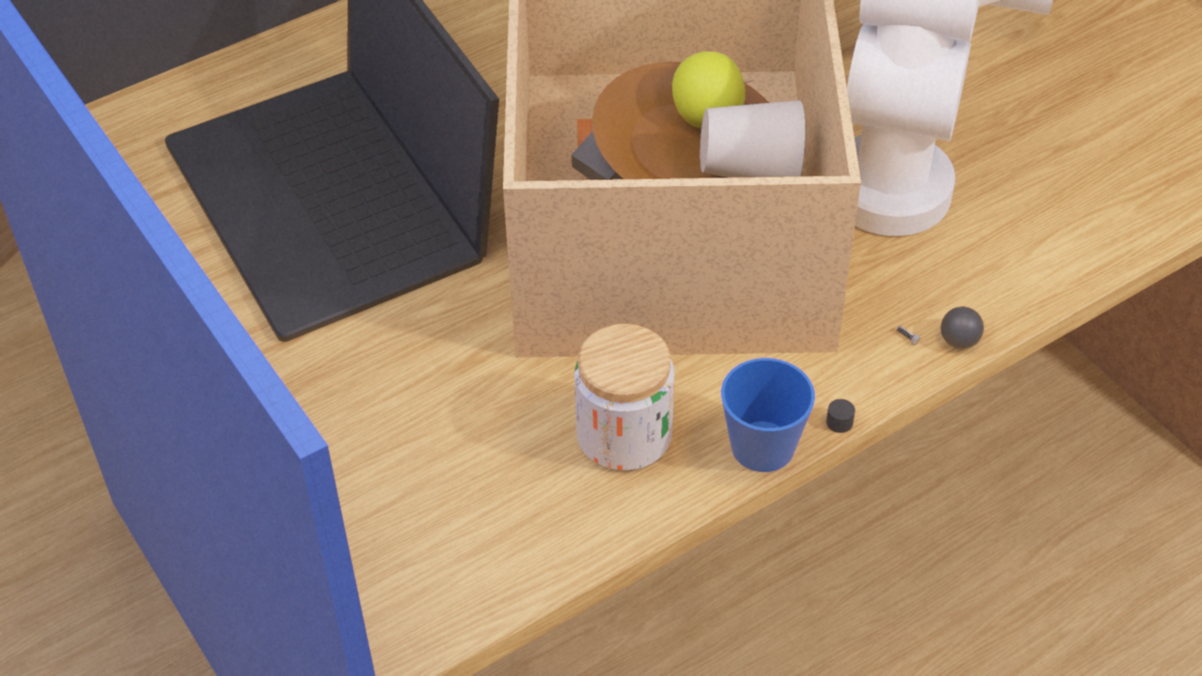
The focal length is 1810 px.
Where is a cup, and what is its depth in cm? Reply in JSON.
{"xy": [753, 140], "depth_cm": 166.6}
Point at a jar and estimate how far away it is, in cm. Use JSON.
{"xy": [624, 396], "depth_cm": 151.7}
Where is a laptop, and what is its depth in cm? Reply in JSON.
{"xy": [353, 174], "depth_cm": 182.6}
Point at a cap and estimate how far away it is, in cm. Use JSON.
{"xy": [840, 415], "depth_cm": 161.0}
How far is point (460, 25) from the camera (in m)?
1.996
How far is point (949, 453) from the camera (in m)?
2.426
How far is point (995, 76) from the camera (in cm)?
193.2
